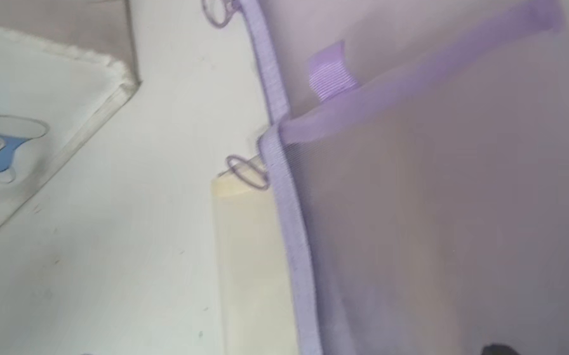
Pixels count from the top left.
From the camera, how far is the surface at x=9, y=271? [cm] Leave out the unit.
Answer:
39
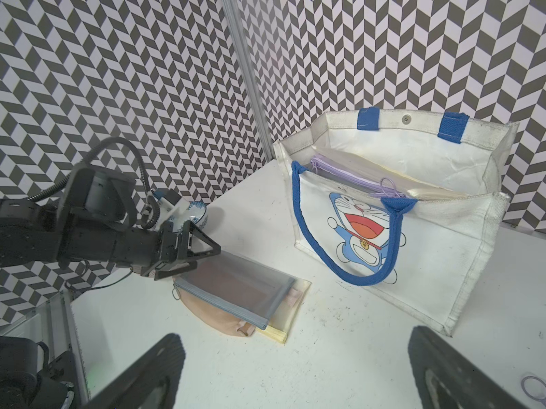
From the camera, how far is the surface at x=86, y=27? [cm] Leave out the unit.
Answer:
49
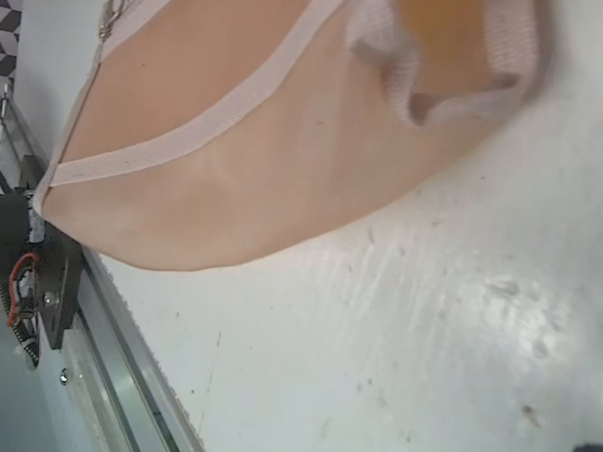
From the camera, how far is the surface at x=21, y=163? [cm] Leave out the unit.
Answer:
47
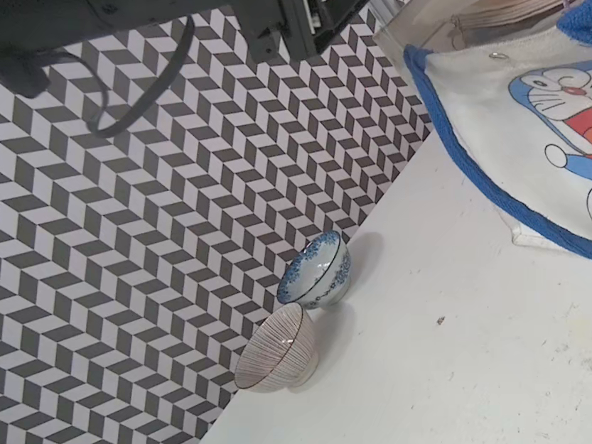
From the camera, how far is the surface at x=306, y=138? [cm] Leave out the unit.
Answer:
78
